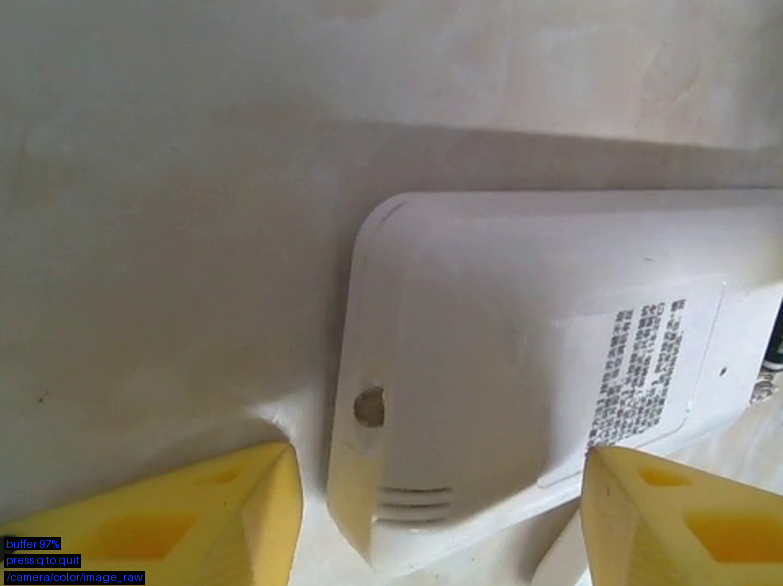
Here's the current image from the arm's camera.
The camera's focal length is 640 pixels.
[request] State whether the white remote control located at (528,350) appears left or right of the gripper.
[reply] right
